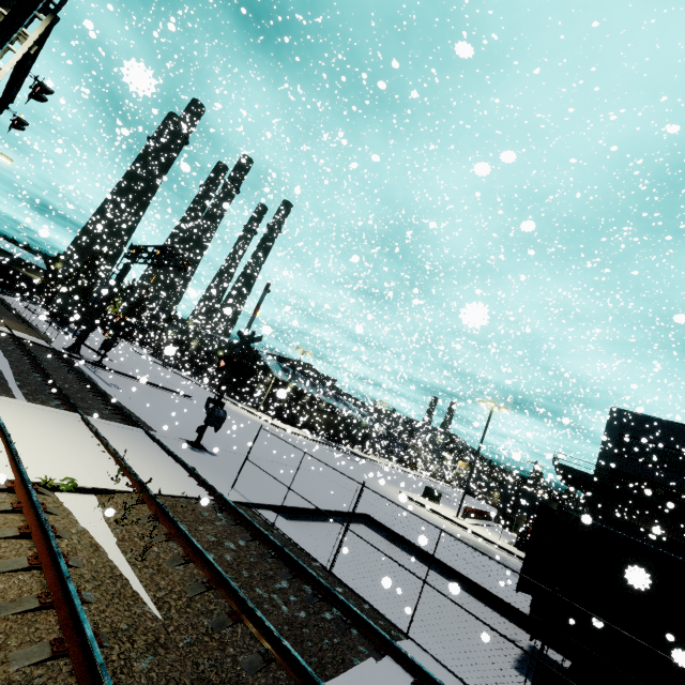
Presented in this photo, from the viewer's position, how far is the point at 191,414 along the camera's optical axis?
22.2 m

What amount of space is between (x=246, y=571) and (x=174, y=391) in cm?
2572

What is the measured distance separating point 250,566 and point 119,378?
22.4 m

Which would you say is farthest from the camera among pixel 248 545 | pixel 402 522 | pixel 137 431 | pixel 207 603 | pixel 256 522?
pixel 402 522

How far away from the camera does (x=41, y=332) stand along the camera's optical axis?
28094mm

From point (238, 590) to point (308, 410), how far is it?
155 feet

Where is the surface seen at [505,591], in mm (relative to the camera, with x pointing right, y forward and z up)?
(6058, 12711, -9235)

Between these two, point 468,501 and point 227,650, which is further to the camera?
point 468,501

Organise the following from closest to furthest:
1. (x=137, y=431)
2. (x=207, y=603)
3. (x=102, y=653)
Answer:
(x=102, y=653) < (x=207, y=603) < (x=137, y=431)

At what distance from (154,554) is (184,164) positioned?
22.0 ft

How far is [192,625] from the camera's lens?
454 centimetres

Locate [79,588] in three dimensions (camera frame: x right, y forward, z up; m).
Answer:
(-3.26, 4.25, -3.05)

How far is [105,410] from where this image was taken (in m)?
13.5

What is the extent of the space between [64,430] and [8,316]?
28.6 meters

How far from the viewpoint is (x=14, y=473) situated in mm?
6016

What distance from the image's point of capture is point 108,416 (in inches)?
502

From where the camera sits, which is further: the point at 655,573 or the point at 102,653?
the point at 655,573

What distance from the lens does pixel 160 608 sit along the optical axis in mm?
4641

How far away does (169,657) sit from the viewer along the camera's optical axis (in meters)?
3.94

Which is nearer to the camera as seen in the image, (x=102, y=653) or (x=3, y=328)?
(x=102, y=653)

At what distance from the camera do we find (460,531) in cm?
2403

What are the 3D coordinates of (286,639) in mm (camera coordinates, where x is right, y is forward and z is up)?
(-809, 4930, -4275)

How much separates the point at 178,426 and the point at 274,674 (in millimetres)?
14832
